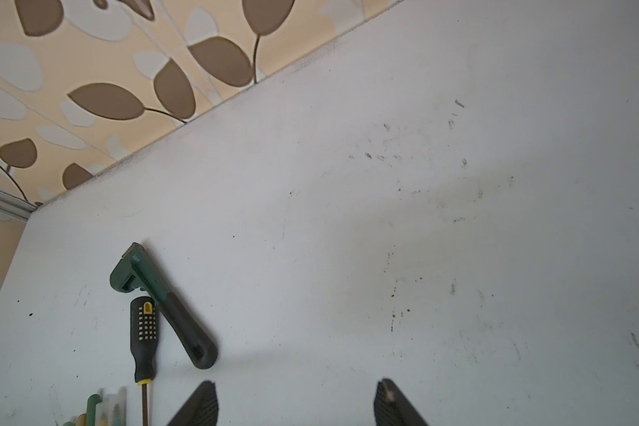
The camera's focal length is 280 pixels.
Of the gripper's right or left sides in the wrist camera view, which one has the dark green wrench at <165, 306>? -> Left.
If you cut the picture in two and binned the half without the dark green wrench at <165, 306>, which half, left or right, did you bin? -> Right.
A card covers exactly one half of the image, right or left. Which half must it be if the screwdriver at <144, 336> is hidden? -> Left.
